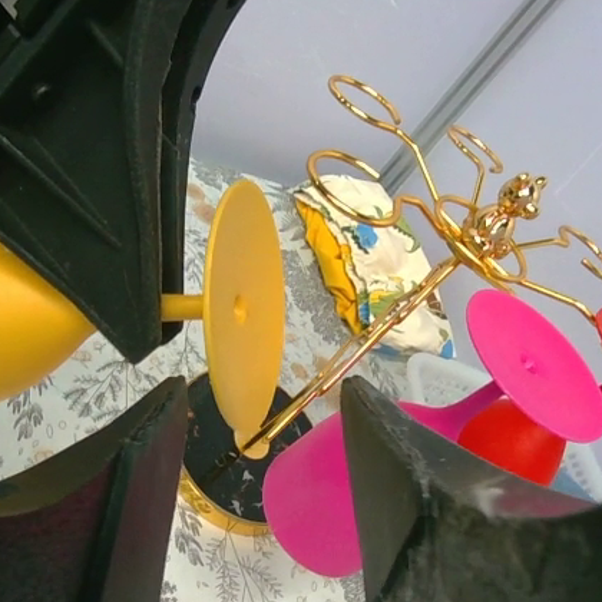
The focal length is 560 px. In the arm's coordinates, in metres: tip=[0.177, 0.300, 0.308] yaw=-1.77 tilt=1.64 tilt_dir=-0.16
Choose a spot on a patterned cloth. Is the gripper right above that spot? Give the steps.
Patterned cloth: pixel (235, 594)
Where the gripper would land: (237, 417)
Offset right in the picture ≈ 0.143 m
Offset up in the picture ≈ 0.058 m, ignoring height (the point only appears below the landing spot because of the viewpoint)
Picture right, in the arm's axes = (cos(yaw), sin(yaw)) = (cos(-1.77), sin(-1.77)) = (-0.198, -0.980)
Picture up, in the arm's axes = (-sin(yaw), cos(yaw)) = (0.980, -0.198)
Move = offset right × picture right + offset up × picture up = 0.143 × (-0.198, -0.980) + 0.058 × (0.980, -0.198) = (0.029, -0.152) m
Target = tip + move = (0.177, 0.300) + (0.029, -0.152) = (0.206, 0.148) m
Length of the move = √(0.029² + (-0.152)²) = 0.155 m
Lined up (within 0.02 m)? 0.155 ≥ 0.02, so no
